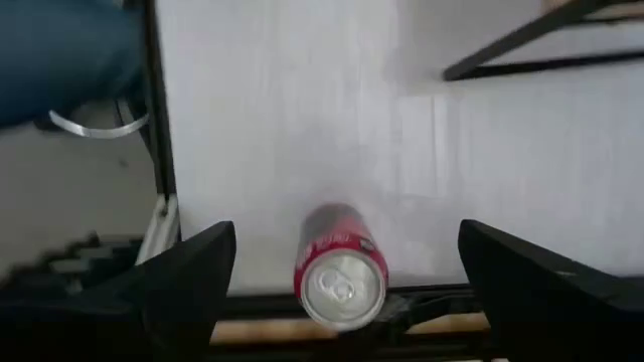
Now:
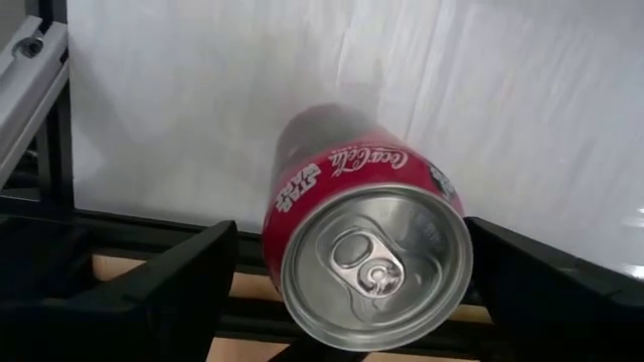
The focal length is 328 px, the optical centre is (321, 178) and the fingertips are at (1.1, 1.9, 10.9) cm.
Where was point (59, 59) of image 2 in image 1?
[176, 213]
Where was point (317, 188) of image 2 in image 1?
[311, 258]
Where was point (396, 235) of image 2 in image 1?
[346, 271]
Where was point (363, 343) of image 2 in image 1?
[346, 326]
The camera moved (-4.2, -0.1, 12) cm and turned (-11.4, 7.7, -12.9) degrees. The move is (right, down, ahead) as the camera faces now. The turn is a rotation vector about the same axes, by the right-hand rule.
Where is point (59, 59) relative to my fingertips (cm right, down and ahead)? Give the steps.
In image 1: (176, 213)
Lens distortion: small
Without the rotation = (176, 213) rotated by (11.4, -7.7, 12.9) degrees = (121, 107)
Shift in x = 121 - 59 = 62 px
Pixels from centre = 121 - 321 = -200 px
Depth = (focal length * move right - pixels from centre * move ahead) / shift = (328 * (-4.2) - (-200) * 12) / 62 = (-1377.6 - (-2400)) / 62 = 1022.4 / 62 = 16.5 cm
Right of the camera ~ -13.3 cm
Down from the camera ~ -6.1 cm
From the fingertips = (right, down, depth) - fingertips = (-13.3, -6.1, 16.5) - (1.1, 1.9, 10.9) = (-14.4, -8.0, 5.6) cm
If I closed now, would that point be between the fingertips? no
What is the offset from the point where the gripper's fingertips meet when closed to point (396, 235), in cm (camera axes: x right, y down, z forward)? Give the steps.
In image 1: (346, 271)
Lens distortion: small
Without the rotation = (346, 271) rotated by (11.4, -7.7, 12.9) degrees = (288, 202)
Shift in x = 288 - 396 = -108 px
Pixels from centre = 288 - 321 = -33 px
Depth = (focal length * move right - pixels from centre * move ahead) / shift = (328 * (-4.2) - (-33) * 12) / (-108) = (-1377.6 - (-396)) / (-108) = -981.6 / (-108) = 9.1 cm
Right of the camera = (x - centre x) * depth / focal length = (396 - 321) * 9.1 / 328 = 2.1 cm
Down from the camera = (y - centre y) * depth / focal length = (235 - 178) * 9.1 / 328 = 1.6 cm
From the fingertips = (right, down, depth) - fingertips = (2.1, 1.6, 9.1) - (1.1, 1.9, 10.9) = (1.0, -0.3, -1.8) cm
If I closed now, would that point be between the fingertips? yes
